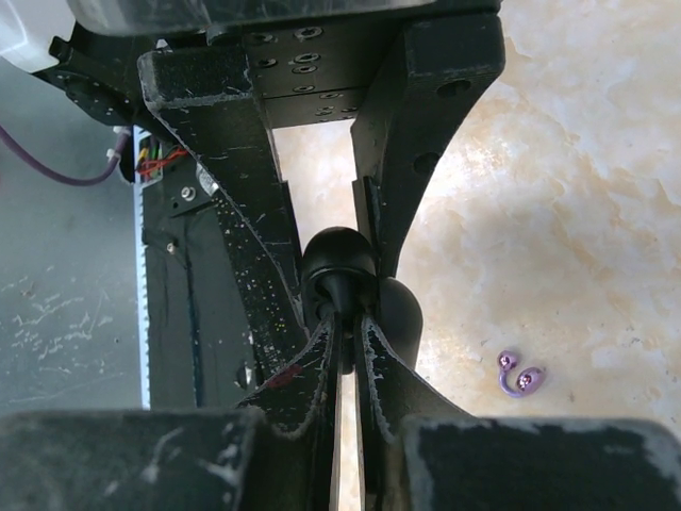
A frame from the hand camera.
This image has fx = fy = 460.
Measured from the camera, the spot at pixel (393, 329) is 14.8 centimetres away.
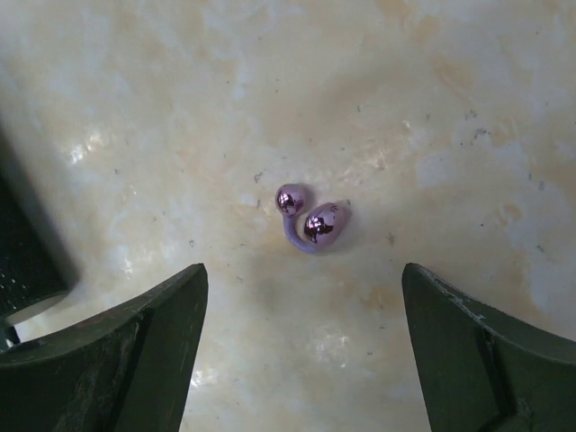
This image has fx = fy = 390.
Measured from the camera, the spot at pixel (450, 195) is 14.0 centimetres away.
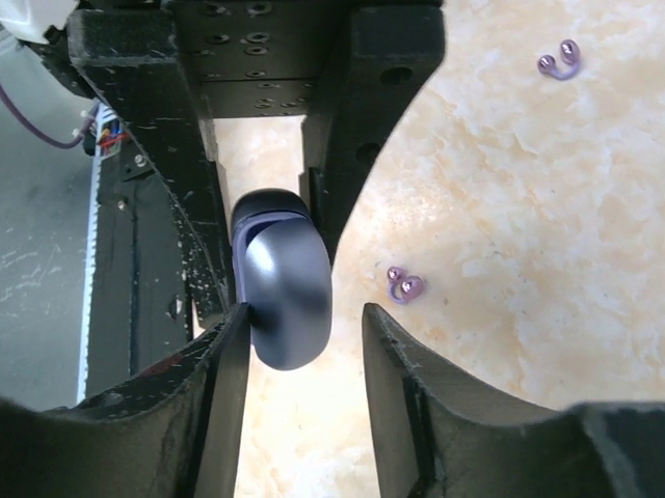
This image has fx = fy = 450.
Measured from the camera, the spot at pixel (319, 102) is 13.8 centimetres away.
